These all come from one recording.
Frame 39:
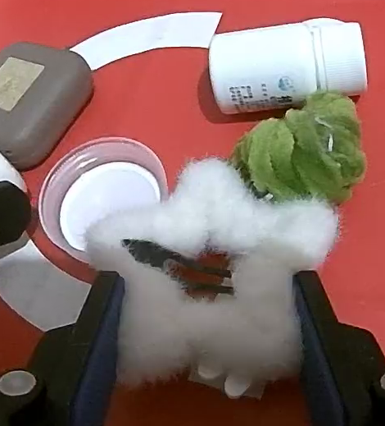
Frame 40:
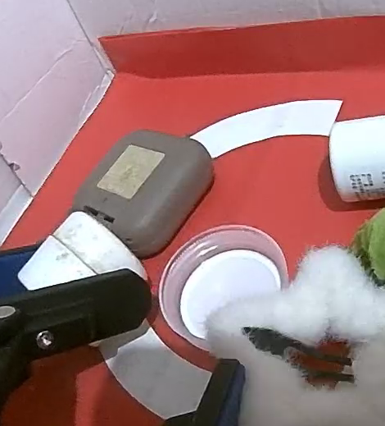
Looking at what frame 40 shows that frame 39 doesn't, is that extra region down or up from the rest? up
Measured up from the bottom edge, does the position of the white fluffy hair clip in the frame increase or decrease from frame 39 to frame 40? decrease
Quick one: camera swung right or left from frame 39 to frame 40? left
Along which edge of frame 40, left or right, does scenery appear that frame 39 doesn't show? left
